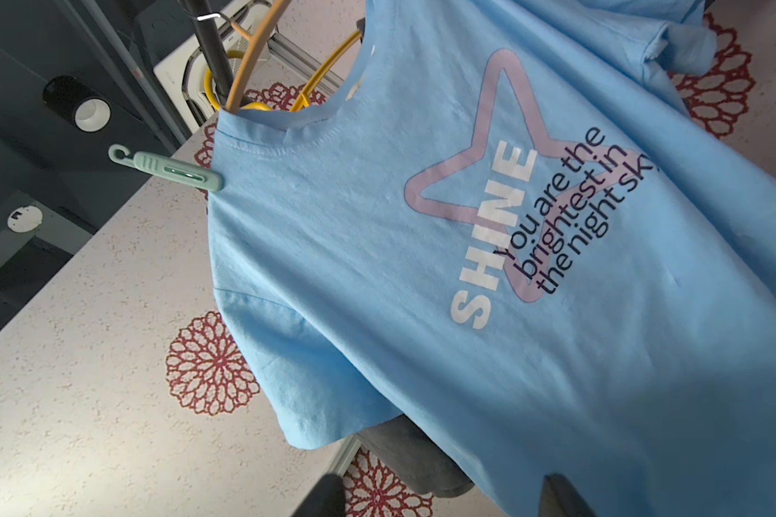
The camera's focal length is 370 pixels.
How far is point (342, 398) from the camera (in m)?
0.308
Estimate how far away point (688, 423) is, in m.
0.326
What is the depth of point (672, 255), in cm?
29.7
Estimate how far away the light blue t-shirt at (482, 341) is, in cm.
27.5
